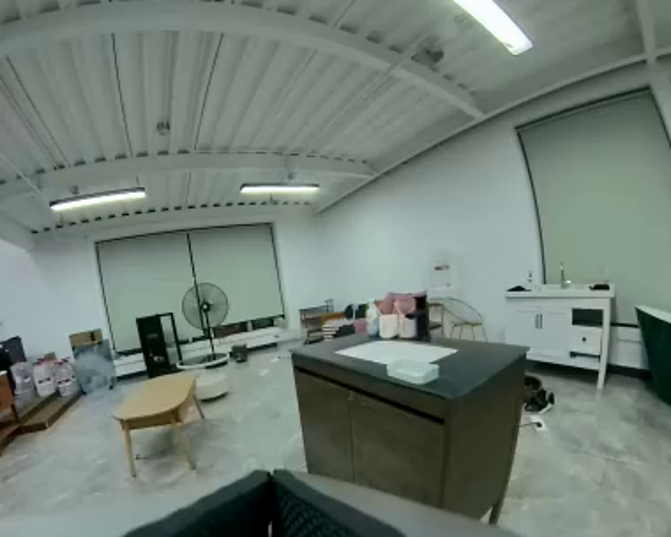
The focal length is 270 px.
The spot at (66, 329) vs the pale block at (412, 363), which is nearer the lens? Return JSON. Answer: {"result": "pale block at (412, 363)"}
What distance is there between the spot at (452, 204) and the pale block at (412, 363)? Answer in metres. Roughly is fine. Return JSON. Answer: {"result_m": 3.4}
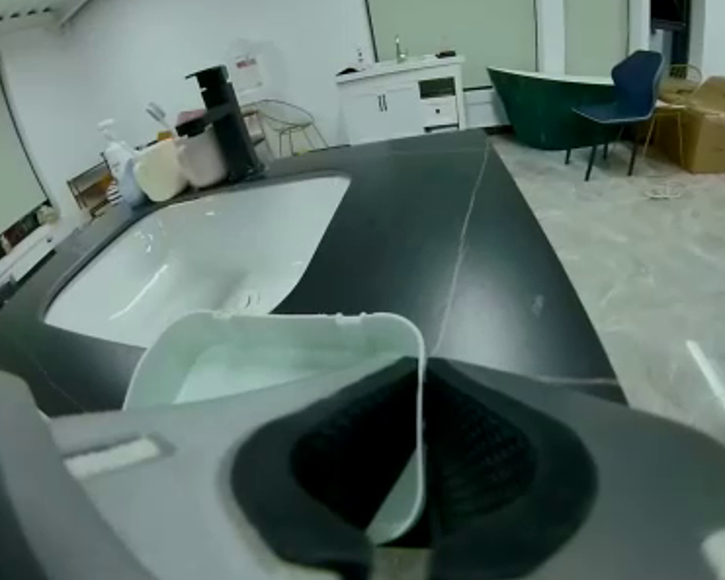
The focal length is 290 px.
The spot at (225, 16) vs the spot at (276, 352), which is nearer the lens? Return JSON. Answer: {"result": "spot at (276, 352)"}
What distance is there between the spot at (661, 26) and the spot at (290, 149)? Answer in metres. Roughly is fine. Return JSON. Answer: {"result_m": 4.3}
